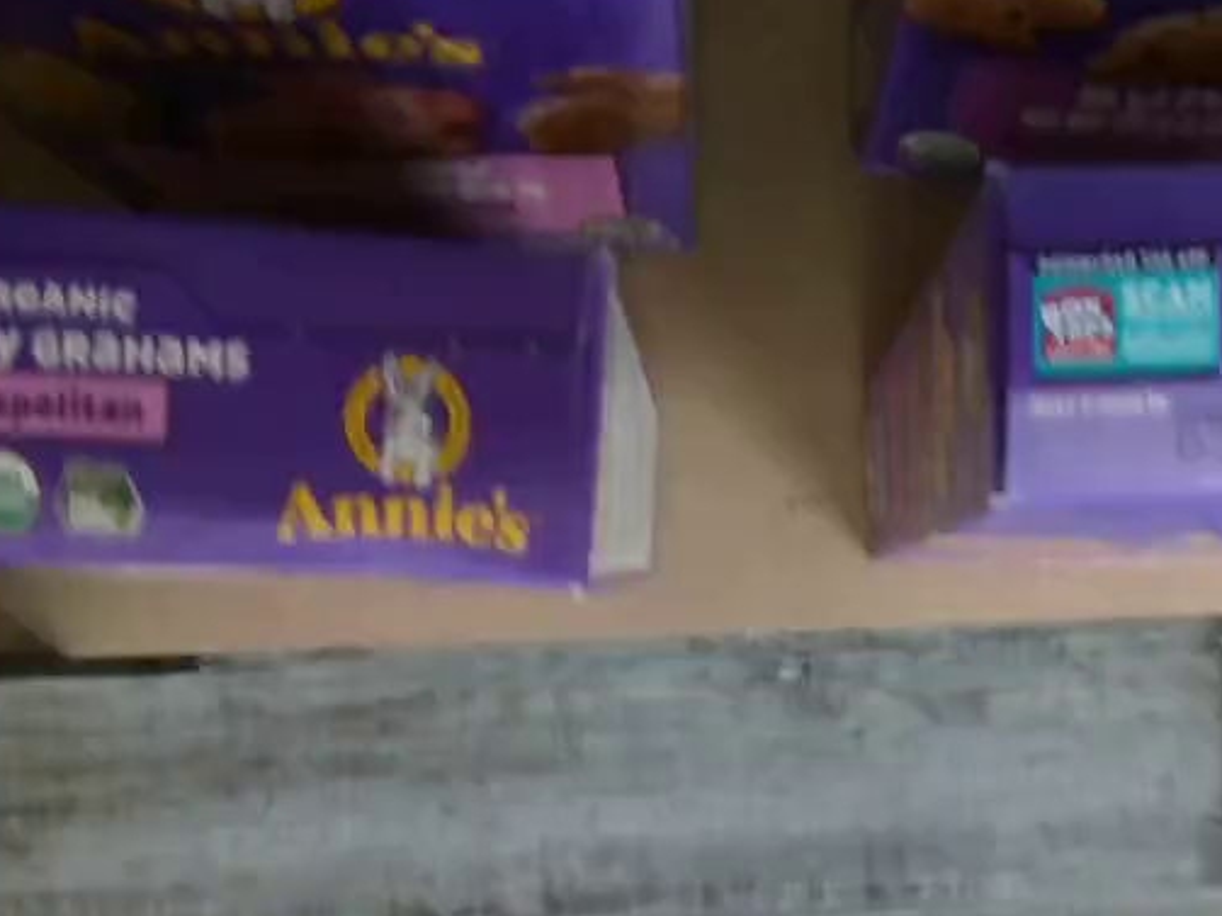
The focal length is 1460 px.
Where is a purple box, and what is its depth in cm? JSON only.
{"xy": [253, 397], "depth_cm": 18.6}
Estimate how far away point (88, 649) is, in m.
0.386
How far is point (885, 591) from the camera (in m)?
0.393
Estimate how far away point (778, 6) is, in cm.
39.9
